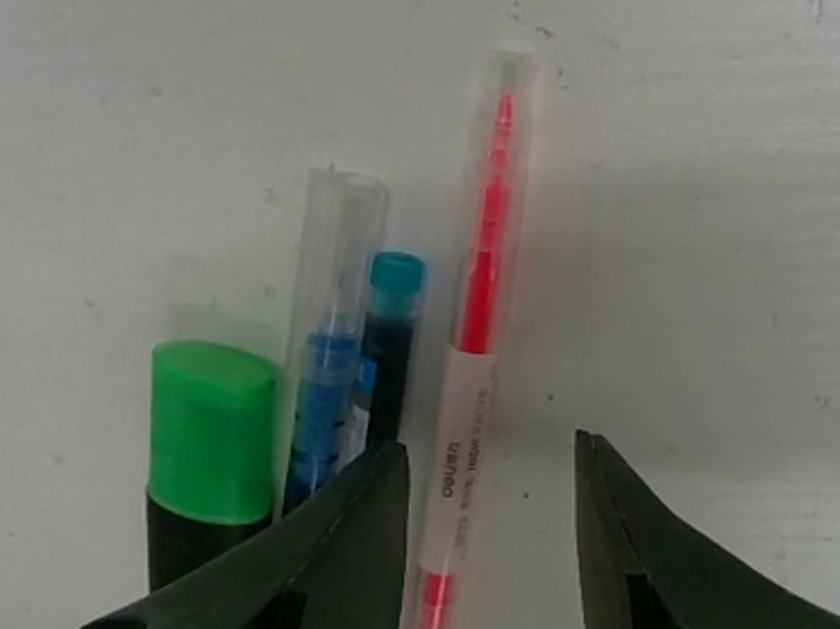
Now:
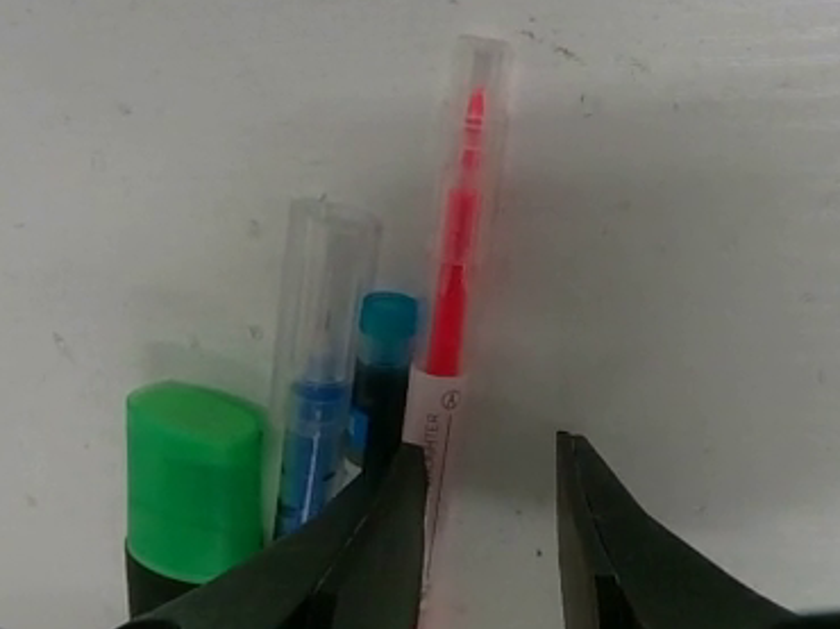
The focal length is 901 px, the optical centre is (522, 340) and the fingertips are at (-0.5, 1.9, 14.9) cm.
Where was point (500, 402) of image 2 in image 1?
[523, 371]
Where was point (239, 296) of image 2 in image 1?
[257, 258]
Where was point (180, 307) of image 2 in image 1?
[202, 270]
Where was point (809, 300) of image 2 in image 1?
[762, 252]
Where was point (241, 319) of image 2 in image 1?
[258, 279]
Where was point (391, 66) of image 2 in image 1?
[397, 49]
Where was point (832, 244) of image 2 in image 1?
[780, 200]
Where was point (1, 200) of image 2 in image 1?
[41, 176]
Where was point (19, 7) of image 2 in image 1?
[64, 1]
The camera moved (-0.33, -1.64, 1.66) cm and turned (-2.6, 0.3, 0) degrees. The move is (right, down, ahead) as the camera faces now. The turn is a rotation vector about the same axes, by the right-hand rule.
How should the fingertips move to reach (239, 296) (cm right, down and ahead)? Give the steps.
Same point in image 1: (257, 258)
Lens distortion: small
Corrected for the turn = (257, 258) rotated by (2.6, -0.3, 0) degrees = (250, 216)
Shift in y = 216 - 296 = -80 px
Pixels from centre = 216 - 340 = -124 px
Depth = (focal length · move down - pixels from centre · move ahead) / shift = (901 · (-1.64) - (-124) · 1.66) / (-80) = (-1477.64 - (-205.84)) / (-80) = -1271.8 / (-80) = 15.9 cm
Right of the camera = (x - centre x) · depth / focal length = (239 - 522) · 15.9 / 901 = -5.0 cm
Down from the camera = (y - centre y) · depth / focal length = (296 - 340) · 15.9 / 901 = -0.8 cm
Offset = (right, down, depth) - fingertips = (-5.0, -0.8, 15.9) - (-0.5, 1.9, 14.9) = (-4.5, -2.7, 1.0) cm
If I closed now, would that point be between the fingertips? no
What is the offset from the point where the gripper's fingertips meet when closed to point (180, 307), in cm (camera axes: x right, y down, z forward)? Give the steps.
Same point in image 1: (202, 270)
Lens distortion: small
Corrected for the turn = (202, 270) rotated by (2.6, -0.3, 0) degrees = (195, 229)
Shift in y = 229 - 307 = -78 px
Pixels from centre = 229 - 340 = -111 px
Depth = (focal length · move down - pixels from centre · move ahead) / shift = (901 · (-1.64) - (-111) · 1.66) / (-78) = (-1477.64 - (-184.26)) / (-78) = -1293.38 / (-78) = 16.6 cm
Right of the camera = (x - centre x) · depth / focal length = (180 - 522) · 16.6 / 901 = -6.3 cm
Down from the camera = (y - centre y) · depth / focal length = (307 - 340) · 16.6 / 901 = -0.6 cm
Offset = (right, down, depth) - fingertips = (-6.3, -0.6, 16.6) - (-0.5, 1.9, 14.9) = (-5.8, -2.5, 1.7) cm
If I closed now, would that point be between the fingertips? no
